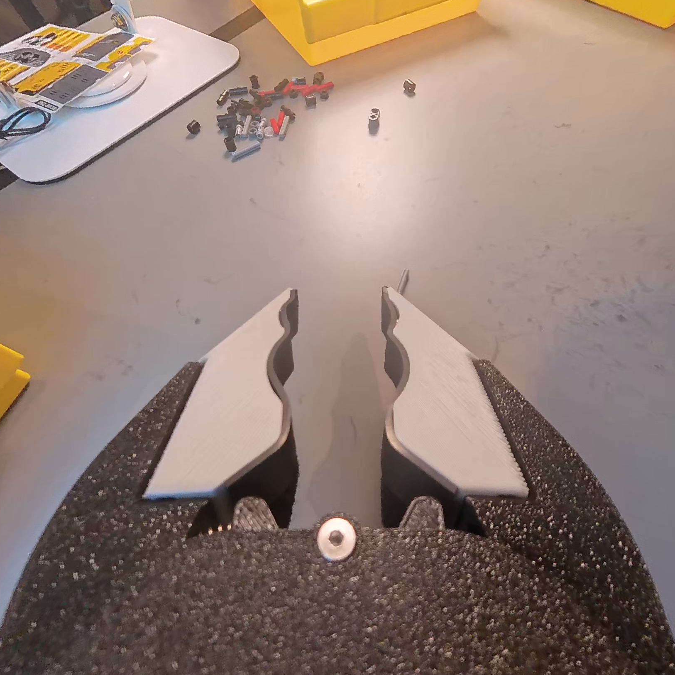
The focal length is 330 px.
Input: So how much further back is point (328, 208) than the thin dark axle located at (403, 276), then? Use a full sentence.
Output: From the camera, point (328, 208) is more distant than the thin dark axle located at (403, 276) by 3.3 cm.
Input: closer to camera: point (3, 420) or the printed sheet located at (64, 62)? Use a full sentence.
Output: The nearer to the camera, of point (3, 420) and the printed sheet located at (64, 62), is point (3, 420).
Input: Measure the thin dark axle located at (403, 276) to the printed sheet located at (64, 62), straight line. Use a full sentence.
Output: Between the thin dark axle located at (403, 276) and the printed sheet located at (64, 62), the distance is 39.2 cm.
Input: Tell me how far it is between the grey table located at (508, 196) and point (3, 420). Use a full sentence.
Output: Point (3, 420) lies at a distance from the grey table located at (508, 196) of about 32.7 cm.
Input: What's the camera depth reading for the grey table located at (508, 196)? Use a full sentence.
Output: The camera sees the grey table located at (508, 196) at a depth of 22.2 cm.
Input: Work out how far point (14, 234) is from the camera's viewpoint. Use a full sentence.
Output: From where the picture was taken, point (14, 234) is about 24.2 cm away.
Input: How far back from the lens is point (424, 371)? Tell me briefly.
Output: The distance between the lens and point (424, 371) is 9.1 cm.
Input: Kindly provide the distance between point (360, 457) and point (633, 382). Tell me briefly.
Output: From point (360, 457) to point (633, 382) it is 14.1 cm.
